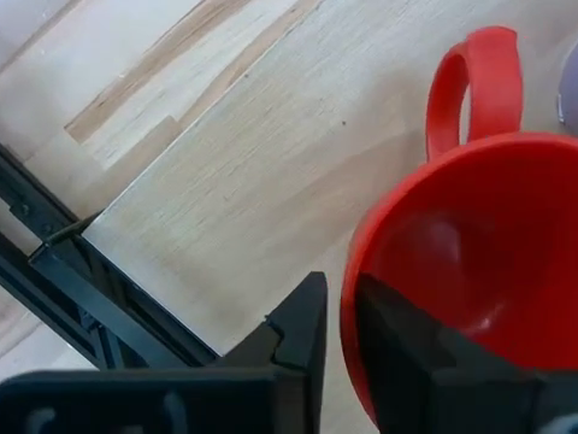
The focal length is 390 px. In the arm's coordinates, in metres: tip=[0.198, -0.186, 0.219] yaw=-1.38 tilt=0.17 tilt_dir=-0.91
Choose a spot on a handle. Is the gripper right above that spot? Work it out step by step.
Handle: at (496, 101)
Going straight down, the gripper lands at: (304, 220)
Offset right in the picture ~ 0.039 m
Offset up in the picture ~ 0.051 m
Picture right, in the arm's axes = (cos(yaw), sin(yaw)) = (cos(-1.38), sin(-1.38)) = (0.190, -0.982)
Picture up, in the arm's axes = (-sin(yaw), cos(yaw)) = (0.982, 0.190)
Move = offset right * picture right + offset up * picture up = 0.039 * (0.190, -0.982) + 0.051 * (0.982, 0.190) = (0.057, -0.029) m
New position = tip + move = (0.198, -0.186) + (0.057, -0.029) = (0.255, -0.215) m
Distance to move = sqrt(0.057**2 + (-0.029)**2) = 0.064 m
Lined up (within 0.02 m)? 0.064 >= 0.02, so no
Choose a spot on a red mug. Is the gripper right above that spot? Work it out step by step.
Red mug: at (525, 236)
Going straight down, the gripper lands at: (304, 220)
Offset right in the picture ~ 0.063 m
Offset up in the picture ~ 0.009 m (measured parallel to the ground, though from here the point appears below the landing spot)
Picture right, in the arm's axes = (cos(yaw), sin(yaw)) = (cos(-1.38), sin(-1.38)) = (0.190, -0.982)
Picture up, in the arm's axes = (-sin(yaw), cos(yaw)) = (0.982, 0.190)
Move = offset right * picture right + offset up * picture up = 0.063 * (0.190, -0.982) + 0.009 * (0.982, 0.190) = (0.021, -0.060) m
New position = tip + move = (0.198, -0.186) + (0.021, -0.060) = (0.219, -0.246) m
Distance to move = sqrt(0.021**2 + (-0.060)**2) = 0.064 m
Lined up (within 0.02 m)? 0.064 >= 0.02, so no
